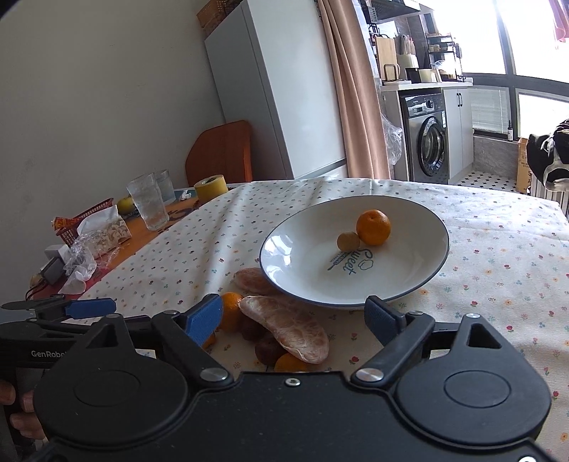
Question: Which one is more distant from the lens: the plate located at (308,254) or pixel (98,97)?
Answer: pixel (98,97)

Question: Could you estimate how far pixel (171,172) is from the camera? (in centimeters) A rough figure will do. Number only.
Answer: 131

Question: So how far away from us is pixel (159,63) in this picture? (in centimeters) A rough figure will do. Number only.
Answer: 107

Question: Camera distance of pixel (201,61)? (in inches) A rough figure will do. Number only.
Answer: 47

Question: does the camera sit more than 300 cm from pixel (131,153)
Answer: no

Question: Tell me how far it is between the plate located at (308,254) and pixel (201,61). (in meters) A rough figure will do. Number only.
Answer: 1.42

